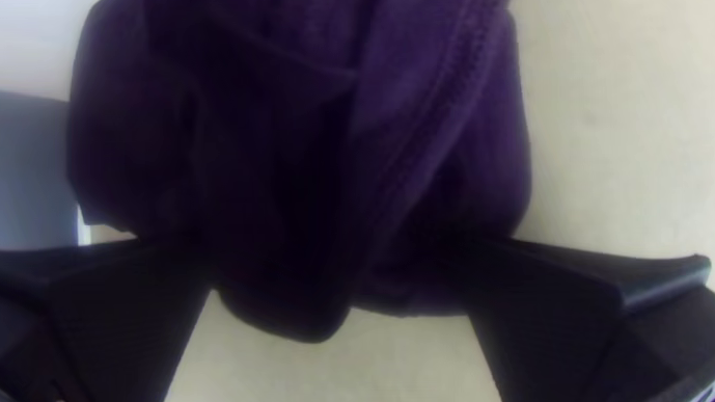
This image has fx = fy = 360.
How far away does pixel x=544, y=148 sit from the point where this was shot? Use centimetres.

9.8

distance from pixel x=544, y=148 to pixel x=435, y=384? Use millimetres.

94

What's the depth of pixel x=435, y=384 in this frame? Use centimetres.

12.4

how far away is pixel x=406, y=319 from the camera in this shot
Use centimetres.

13.1

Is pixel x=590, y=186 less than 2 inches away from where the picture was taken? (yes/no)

No.

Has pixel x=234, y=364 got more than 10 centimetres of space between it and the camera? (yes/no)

Yes.

